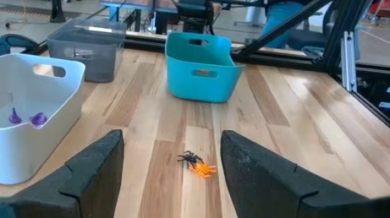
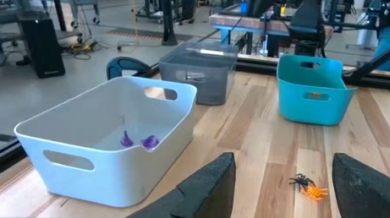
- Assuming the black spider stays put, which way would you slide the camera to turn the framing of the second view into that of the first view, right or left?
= right
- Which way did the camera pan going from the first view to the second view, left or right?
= left
